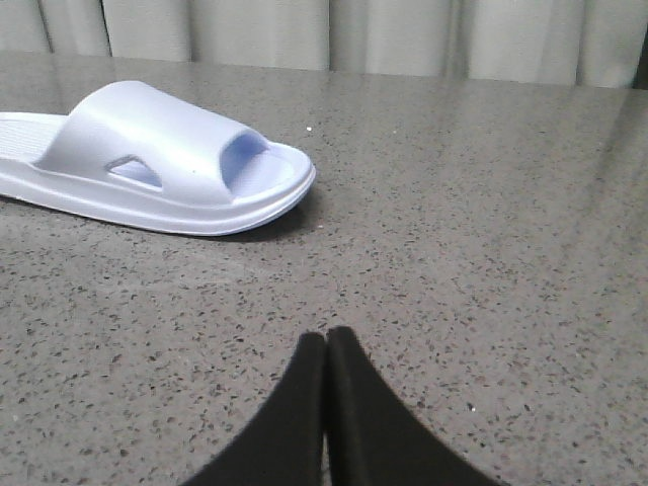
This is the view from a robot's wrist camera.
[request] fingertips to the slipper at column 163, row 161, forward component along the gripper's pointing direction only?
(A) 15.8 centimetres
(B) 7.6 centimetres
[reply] A
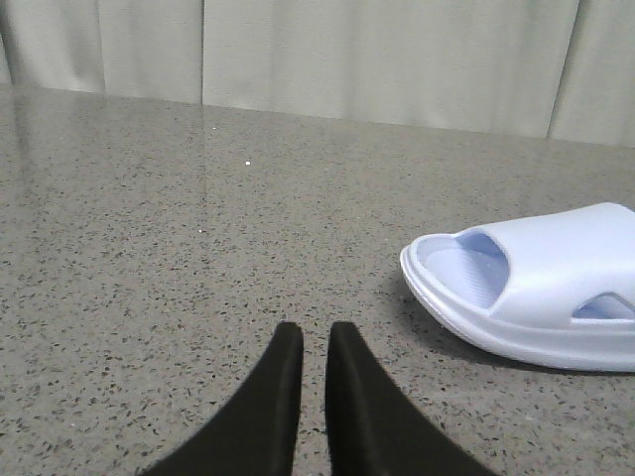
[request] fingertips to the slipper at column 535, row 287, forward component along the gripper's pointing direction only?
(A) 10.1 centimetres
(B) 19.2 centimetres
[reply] A
